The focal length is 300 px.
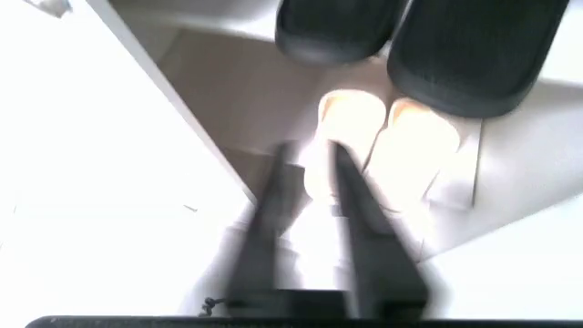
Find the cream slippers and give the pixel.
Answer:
(383, 138)

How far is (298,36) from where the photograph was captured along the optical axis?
0.713ft

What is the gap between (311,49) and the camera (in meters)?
0.215
